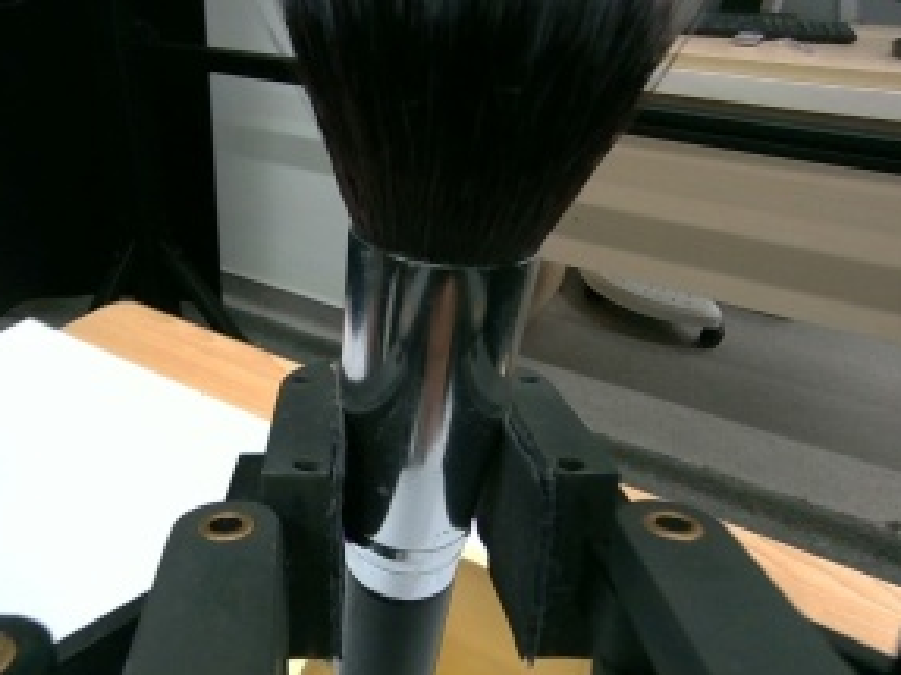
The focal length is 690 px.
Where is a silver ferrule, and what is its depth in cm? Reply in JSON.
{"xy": [434, 315], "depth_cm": 7.6}
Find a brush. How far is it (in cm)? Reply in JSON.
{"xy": [434, 158], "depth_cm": 6.4}
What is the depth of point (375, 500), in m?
0.092
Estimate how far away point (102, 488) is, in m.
0.416
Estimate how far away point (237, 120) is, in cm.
164.9
